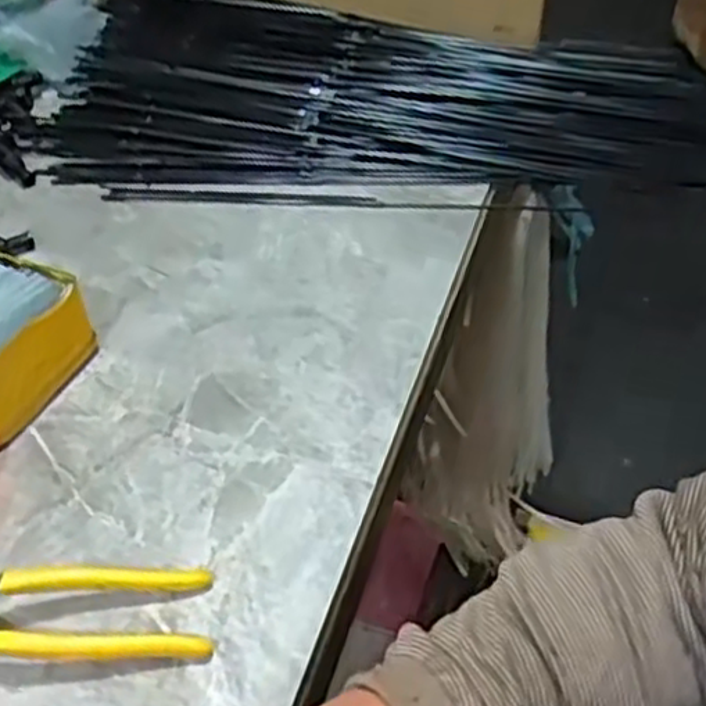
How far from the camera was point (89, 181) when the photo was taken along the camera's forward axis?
31.40 inches

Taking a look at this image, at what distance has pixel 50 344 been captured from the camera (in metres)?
0.567

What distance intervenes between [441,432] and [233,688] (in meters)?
0.671

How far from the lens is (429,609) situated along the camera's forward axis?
1.353m

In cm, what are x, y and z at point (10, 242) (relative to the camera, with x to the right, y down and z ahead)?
(-27.2, -8.8, 71.7)

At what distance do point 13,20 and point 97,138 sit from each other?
217 millimetres

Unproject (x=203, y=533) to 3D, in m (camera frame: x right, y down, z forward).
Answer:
(-0.084, 0.101, 0.511)

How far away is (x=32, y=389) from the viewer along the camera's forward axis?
0.560 m

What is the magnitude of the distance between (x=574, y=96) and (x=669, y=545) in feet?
1.550

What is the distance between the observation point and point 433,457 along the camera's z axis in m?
1.131

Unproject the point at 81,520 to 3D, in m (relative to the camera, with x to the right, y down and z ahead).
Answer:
(-0.156, 0.096, 0.517)

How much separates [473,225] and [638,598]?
14.87 inches

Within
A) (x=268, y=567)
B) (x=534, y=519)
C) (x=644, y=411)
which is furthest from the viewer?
(x=644, y=411)

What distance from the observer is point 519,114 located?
793 millimetres

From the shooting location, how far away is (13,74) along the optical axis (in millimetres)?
905

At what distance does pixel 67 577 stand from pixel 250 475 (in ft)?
0.408

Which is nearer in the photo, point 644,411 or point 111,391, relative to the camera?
point 111,391

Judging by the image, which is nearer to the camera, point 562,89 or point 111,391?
point 111,391

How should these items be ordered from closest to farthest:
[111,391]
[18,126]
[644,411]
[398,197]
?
1. [111,391]
2. [398,197]
3. [18,126]
4. [644,411]

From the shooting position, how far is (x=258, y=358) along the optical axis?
61.8 centimetres

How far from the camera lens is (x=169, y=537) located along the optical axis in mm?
509

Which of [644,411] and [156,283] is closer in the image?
[156,283]

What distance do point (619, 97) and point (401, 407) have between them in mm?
375
